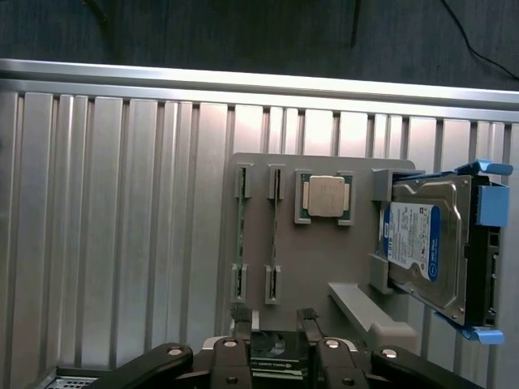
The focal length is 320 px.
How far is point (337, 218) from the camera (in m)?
0.35
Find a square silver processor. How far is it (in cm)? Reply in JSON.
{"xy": [323, 190], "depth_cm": 34.1}
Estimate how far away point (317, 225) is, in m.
0.35
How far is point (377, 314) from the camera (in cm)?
27.0
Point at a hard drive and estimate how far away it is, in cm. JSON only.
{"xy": [440, 254], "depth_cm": 23.5}
